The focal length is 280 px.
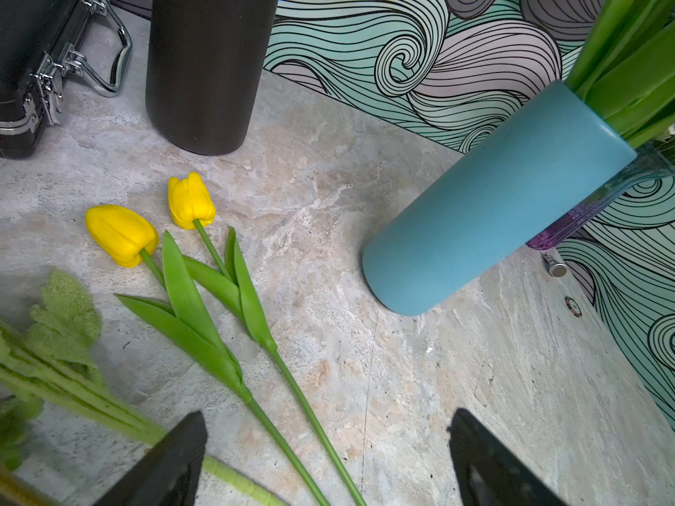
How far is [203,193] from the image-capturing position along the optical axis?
0.793 ft

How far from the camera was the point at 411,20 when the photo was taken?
0.494 m

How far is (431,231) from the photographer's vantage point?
0.259 meters

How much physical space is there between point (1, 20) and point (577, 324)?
0.820 meters

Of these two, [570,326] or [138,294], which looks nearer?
[138,294]

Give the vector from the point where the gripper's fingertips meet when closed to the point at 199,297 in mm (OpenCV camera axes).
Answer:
(-97, -22, 107)

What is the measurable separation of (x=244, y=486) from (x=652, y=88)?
0.313m

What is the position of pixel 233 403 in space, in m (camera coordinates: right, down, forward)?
(-0.075, 0.102, 0.201)

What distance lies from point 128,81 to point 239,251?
0.227 m

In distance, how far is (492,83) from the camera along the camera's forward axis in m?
0.632

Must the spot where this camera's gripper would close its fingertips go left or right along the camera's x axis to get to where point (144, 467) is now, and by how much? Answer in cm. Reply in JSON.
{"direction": "left", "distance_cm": 4.4}

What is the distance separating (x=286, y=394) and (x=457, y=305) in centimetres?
27.0

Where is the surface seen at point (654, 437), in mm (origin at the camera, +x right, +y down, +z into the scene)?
(520, 284, 478)

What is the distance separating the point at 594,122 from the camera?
0.177m

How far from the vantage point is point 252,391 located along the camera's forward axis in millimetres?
212

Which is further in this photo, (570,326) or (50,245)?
(570,326)

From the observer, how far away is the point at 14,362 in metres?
0.136

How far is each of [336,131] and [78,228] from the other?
0.364 metres

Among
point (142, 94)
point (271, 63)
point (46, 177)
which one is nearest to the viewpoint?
point (46, 177)

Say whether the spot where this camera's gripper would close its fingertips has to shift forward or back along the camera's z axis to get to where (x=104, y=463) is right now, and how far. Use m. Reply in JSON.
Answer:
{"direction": "forward", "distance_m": 0.060}

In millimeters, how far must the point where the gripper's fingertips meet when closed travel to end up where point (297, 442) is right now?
143

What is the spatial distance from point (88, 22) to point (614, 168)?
483 millimetres

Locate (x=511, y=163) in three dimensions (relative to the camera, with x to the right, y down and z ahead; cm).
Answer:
(12.4, -6.0, 20.9)

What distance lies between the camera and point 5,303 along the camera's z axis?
16.7cm

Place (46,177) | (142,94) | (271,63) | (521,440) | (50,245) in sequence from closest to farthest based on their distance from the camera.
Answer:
(50,245), (46,177), (142,94), (521,440), (271,63)

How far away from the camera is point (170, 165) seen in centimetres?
27.6

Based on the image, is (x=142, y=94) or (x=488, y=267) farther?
(x=142, y=94)
